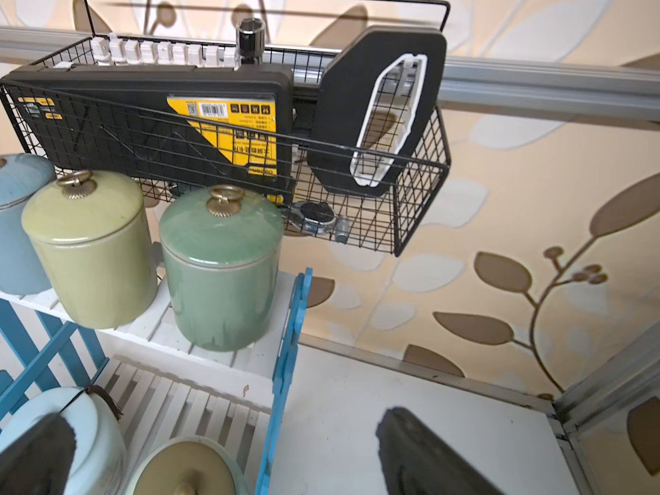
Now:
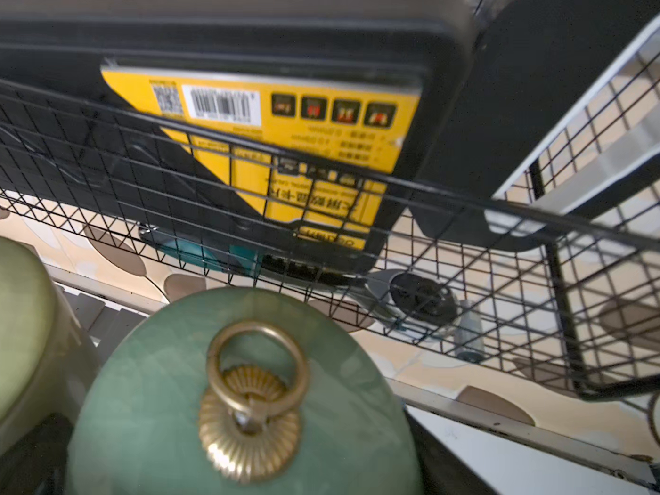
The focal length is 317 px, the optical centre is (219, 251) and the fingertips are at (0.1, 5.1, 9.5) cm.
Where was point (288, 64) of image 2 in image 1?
[233, 93]
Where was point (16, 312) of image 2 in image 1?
[127, 190]
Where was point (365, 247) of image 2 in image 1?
[277, 172]
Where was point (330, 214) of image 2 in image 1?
[259, 156]
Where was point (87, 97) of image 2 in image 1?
[158, 109]
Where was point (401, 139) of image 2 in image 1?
[274, 118]
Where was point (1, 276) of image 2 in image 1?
[116, 180]
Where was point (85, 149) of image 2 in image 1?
[150, 135]
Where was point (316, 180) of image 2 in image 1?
[251, 139]
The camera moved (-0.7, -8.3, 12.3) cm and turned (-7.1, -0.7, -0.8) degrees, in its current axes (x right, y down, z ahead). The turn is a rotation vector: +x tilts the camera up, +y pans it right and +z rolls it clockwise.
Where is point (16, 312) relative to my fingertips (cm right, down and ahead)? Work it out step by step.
Match in image 1: (127, 190)
Lens distortion: small, but non-square pixels can throw off triangulation
Estimated depth ≈ 9.1 cm
Right of the camera = (x − centre x) × depth ÷ focal length = (16 − 219) × 9.1 ÷ 317 = -5.8 cm
Down from the camera = (y − centre y) × depth ÷ focal length = (312 − 251) × 9.1 ÷ 317 = 1.8 cm
From the fingertips = (right, down, depth) − fingertips = (-5.8, 1.8, 9.1) − (0.1, 5.1, 9.5) = (-5.9, -3.3, -0.4) cm
Between the fingers? no
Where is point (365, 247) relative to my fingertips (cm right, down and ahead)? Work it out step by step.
Match in image 1: (277, 172)
Lens distortion: small, but non-square pixels can throw off triangulation
Estimated depth ≈ 12.0 cm
Right of the camera = (x − centre x) × depth ÷ focal length = (365 − 219) × 12.0 ÷ 317 = 5.5 cm
Down from the camera = (y − centre y) × depth ÷ focal length = (247 − 251) × 12.0 ÷ 317 = -0.2 cm
From the fingertips = (right, down, depth) − fingertips = (5.5, -0.2, 12.0) − (0.1, 5.1, 9.5) = (5.4, -5.3, 2.5) cm
Between the fingers? no
